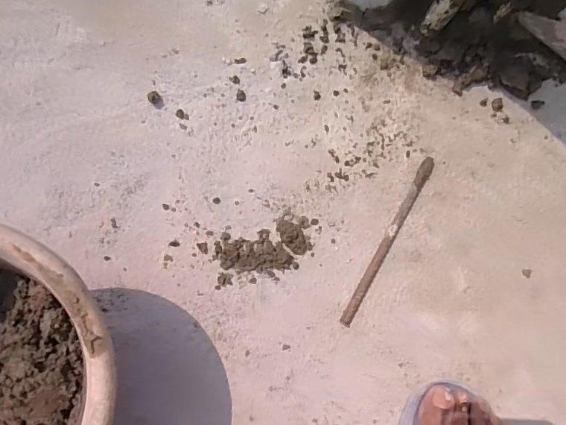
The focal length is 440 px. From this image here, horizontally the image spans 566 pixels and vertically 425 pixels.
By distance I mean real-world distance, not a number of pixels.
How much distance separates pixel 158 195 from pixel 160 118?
8.2 centimetres

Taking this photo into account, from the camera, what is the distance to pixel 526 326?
47.7cm

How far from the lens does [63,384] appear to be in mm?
331

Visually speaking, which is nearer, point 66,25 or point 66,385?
point 66,385

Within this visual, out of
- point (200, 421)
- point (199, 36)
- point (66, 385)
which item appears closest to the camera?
point (66, 385)

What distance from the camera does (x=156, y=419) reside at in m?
0.434

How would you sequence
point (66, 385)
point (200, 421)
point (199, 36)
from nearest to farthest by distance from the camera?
point (66, 385), point (200, 421), point (199, 36)

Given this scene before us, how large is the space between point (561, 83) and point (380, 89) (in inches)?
8.43

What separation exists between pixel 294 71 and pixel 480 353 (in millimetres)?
365

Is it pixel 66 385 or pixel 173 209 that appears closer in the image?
pixel 66 385

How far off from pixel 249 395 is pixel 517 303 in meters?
0.303

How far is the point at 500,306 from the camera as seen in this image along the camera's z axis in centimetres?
47.6

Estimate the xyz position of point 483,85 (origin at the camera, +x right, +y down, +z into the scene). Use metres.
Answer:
(0.229, -0.145, 0.501)

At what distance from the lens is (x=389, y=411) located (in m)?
0.454

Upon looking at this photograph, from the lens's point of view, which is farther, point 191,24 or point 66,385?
point 191,24

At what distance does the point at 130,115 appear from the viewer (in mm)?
463

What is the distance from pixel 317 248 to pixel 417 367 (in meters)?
0.161

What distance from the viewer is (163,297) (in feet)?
1.457

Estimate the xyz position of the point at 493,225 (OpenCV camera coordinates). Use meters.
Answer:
(0.232, 0.014, 0.485)

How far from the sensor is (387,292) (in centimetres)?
46.6

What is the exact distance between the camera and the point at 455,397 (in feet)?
1.446

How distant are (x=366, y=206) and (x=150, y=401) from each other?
297mm

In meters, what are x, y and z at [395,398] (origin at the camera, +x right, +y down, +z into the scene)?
(0.117, 0.192, 0.455)
